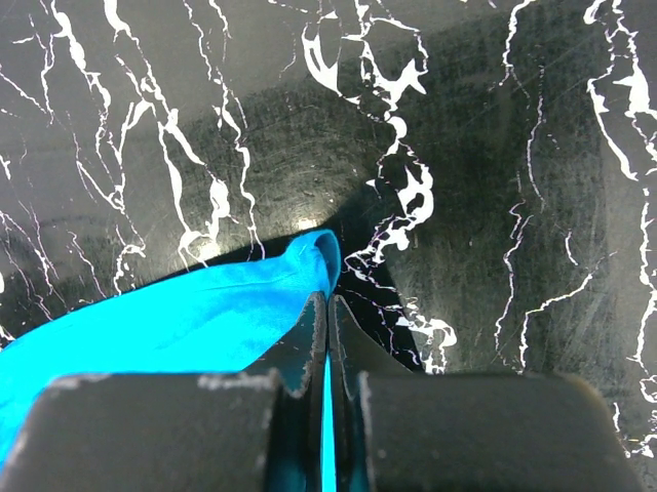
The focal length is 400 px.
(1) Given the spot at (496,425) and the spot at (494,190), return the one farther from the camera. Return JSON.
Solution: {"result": "spot at (494,190)"}
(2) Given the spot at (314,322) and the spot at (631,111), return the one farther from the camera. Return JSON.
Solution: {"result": "spot at (631,111)"}
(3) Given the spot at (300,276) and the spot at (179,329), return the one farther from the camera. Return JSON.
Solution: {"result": "spot at (179,329)"}
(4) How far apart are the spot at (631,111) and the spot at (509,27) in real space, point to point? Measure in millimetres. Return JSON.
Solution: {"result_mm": 57}
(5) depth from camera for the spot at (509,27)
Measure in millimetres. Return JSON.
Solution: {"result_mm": 156}
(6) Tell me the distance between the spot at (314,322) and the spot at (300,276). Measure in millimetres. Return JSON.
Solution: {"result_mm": 98}
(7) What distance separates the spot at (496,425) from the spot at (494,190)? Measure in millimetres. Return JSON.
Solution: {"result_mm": 162}
